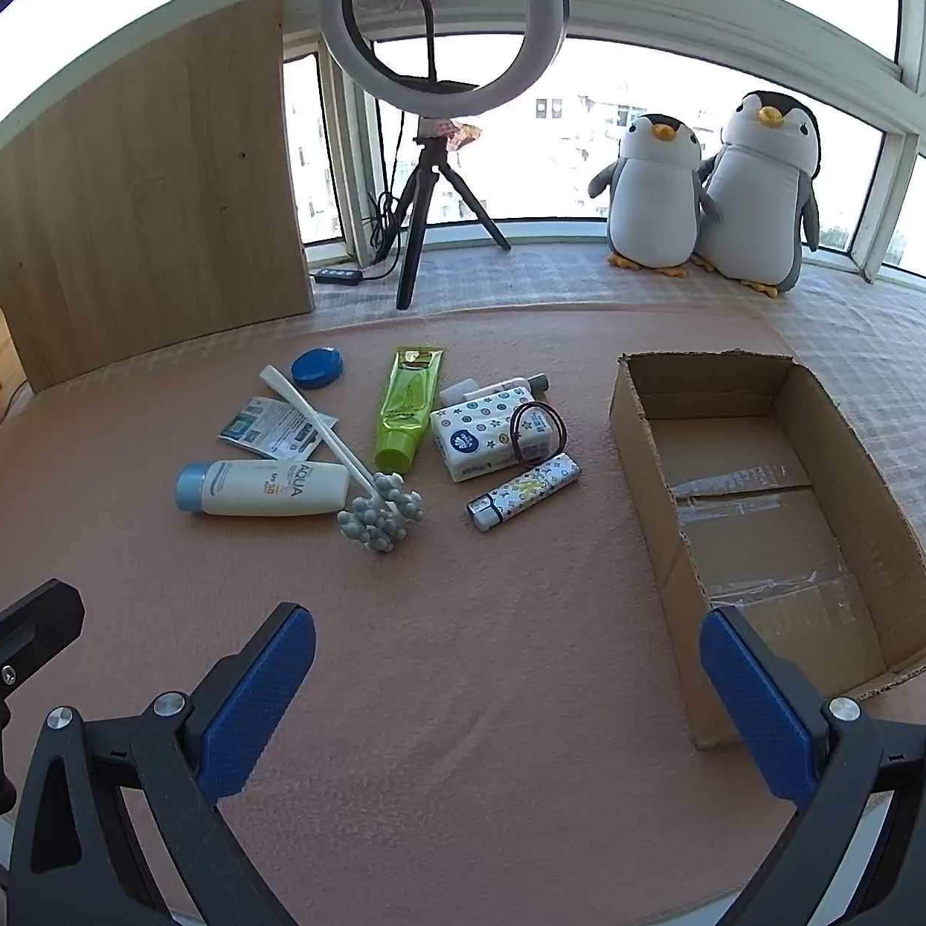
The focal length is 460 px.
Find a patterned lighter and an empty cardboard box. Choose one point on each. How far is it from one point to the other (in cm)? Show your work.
Patterned lighter: at (524, 492), depth ≈ 30.5 cm
Empty cardboard box: at (764, 532), depth ≈ 28.8 cm
Offset in the image plane ≈ 17.4 cm
Depth offset = 30.5 - 28.8 = 1.7 cm
Straight-line distance = √(offset in the image plane² + depth offset²) = √(17.4² + 1.7²) = 17.5 cm
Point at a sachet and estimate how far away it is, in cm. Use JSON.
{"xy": [275, 425], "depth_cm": 35.1}
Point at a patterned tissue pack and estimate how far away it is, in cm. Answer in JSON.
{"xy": [493, 432], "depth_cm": 31.4}
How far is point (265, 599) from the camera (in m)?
0.26
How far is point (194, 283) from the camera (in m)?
0.42
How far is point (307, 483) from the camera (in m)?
0.29
